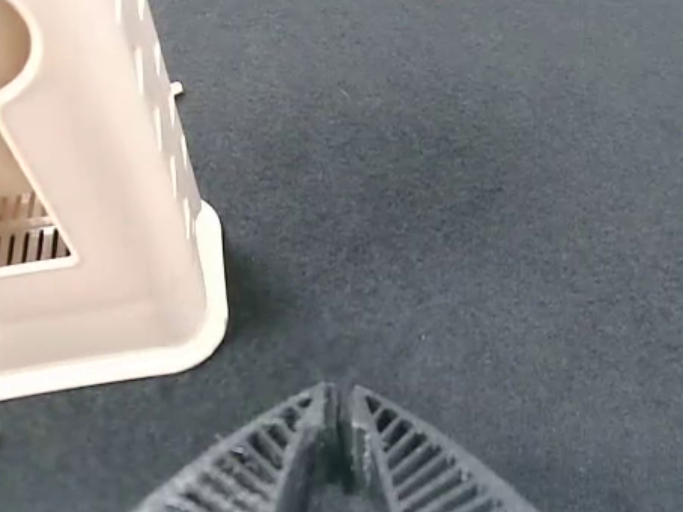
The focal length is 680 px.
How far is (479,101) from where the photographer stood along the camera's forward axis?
278mm

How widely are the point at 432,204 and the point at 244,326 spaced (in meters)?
0.081

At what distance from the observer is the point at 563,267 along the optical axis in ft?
0.744

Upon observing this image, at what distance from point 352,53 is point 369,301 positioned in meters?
0.127

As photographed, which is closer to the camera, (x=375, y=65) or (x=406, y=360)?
(x=406, y=360)

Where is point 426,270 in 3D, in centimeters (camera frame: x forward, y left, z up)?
(22.8, -2.9, -0.5)

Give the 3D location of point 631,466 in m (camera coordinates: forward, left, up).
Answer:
(0.186, -0.081, -0.059)

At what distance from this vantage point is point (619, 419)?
194 millimetres

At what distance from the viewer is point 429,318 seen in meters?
0.217

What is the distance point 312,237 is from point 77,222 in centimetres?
9.1

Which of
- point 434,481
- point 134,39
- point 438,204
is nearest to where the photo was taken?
point 434,481

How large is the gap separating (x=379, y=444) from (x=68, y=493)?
0.112 m

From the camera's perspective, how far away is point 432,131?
268 millimetres

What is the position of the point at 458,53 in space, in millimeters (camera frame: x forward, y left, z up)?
(296, -50, 87)

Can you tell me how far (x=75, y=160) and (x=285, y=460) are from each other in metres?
0.081

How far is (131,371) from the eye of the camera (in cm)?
20.5

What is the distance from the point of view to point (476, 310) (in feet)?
0.715

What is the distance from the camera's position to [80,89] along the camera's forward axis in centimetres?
13.8

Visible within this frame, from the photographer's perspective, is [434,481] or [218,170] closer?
[434,481]

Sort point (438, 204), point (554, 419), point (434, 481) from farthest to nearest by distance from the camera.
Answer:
point (438, 204) → point (554, 419) → point (434, 481)

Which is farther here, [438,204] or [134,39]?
[438,204]

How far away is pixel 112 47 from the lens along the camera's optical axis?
0.138 m

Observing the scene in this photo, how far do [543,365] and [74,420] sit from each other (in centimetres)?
13.9
